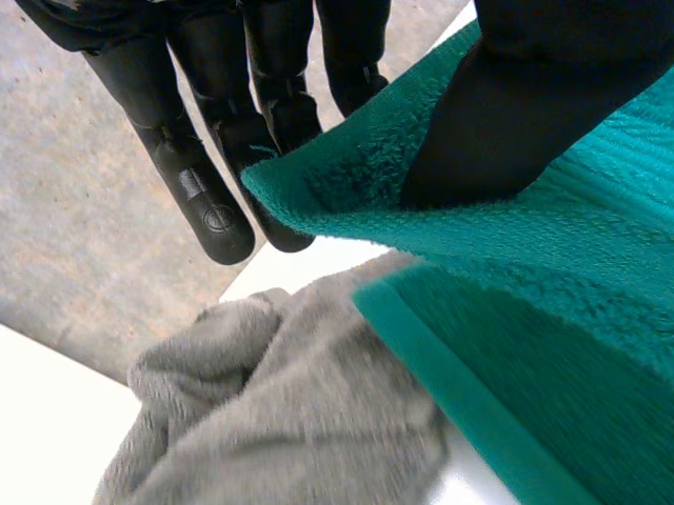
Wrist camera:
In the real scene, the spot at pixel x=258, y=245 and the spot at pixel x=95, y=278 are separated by 22.1 centimeters, point to point.
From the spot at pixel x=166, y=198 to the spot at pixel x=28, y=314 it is 23.7 centimeters.
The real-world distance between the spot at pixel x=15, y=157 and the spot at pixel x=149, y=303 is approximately 23.9 centimeters.
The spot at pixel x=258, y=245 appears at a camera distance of 60.1 centimeters.
